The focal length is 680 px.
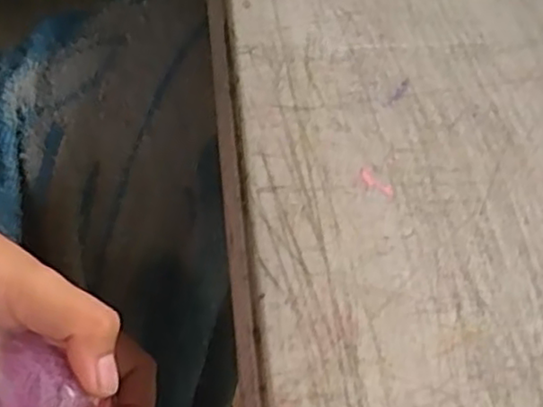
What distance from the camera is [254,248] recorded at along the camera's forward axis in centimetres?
25.0

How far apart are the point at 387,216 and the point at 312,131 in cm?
4.5

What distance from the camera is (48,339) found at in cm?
25.9

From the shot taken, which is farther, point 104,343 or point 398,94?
point 398,94

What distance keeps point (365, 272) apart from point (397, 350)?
2.8cm

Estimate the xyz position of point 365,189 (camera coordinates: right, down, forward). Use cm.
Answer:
(3.5, -0.6, 26.2)

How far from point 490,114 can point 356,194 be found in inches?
2.78

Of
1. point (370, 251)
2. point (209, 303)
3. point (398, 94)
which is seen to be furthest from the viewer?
point (209, 303)

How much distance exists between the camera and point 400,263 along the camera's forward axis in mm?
249

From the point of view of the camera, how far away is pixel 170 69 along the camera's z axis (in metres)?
0.370

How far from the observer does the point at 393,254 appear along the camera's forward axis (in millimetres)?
250

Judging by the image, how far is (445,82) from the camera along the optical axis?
290mm

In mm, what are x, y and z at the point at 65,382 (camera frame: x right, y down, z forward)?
(-77, 66, 254)

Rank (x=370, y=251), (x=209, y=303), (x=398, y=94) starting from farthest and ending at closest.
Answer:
(x=209, y=303) > (x=398, y=94) > (x=370, y=251)

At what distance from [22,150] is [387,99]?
0.640 feet

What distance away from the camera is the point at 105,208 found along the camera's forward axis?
1.242 ft

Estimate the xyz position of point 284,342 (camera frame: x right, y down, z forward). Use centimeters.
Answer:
(0.4, 4.6, 23.3)

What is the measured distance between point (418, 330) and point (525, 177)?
0.262 feet

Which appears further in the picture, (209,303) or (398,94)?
(209,303)

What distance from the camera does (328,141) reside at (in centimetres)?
27.1

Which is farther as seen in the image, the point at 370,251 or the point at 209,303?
the point at 209,303

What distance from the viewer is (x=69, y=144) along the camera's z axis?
362 millimetres

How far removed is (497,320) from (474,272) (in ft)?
0.059
